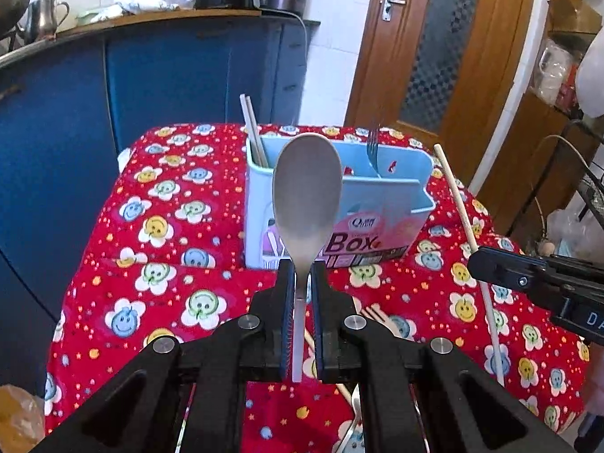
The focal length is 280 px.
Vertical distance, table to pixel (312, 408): 0.0 cm
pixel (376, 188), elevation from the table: 9.7 cm
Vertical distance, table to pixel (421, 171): 8.1 cm
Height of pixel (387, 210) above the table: 7.2 cm
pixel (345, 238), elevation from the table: 4.2 cm
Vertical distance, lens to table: 21.6 cm
